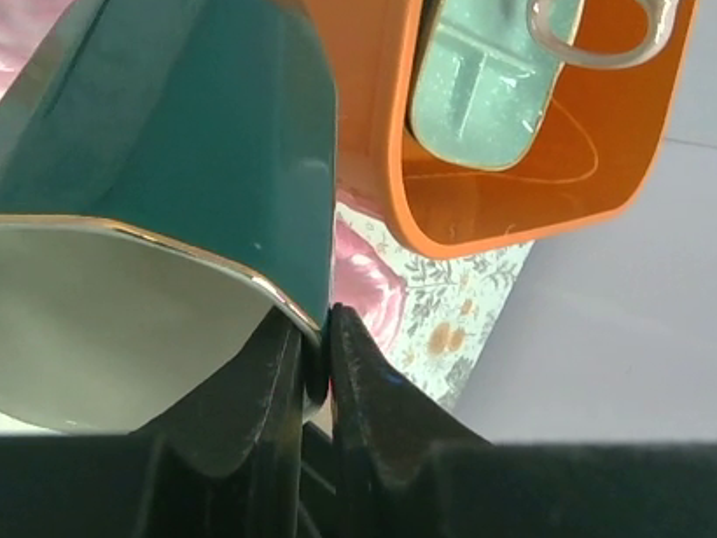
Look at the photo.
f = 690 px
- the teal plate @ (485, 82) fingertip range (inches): 12.5
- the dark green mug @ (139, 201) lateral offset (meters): left by 0.031
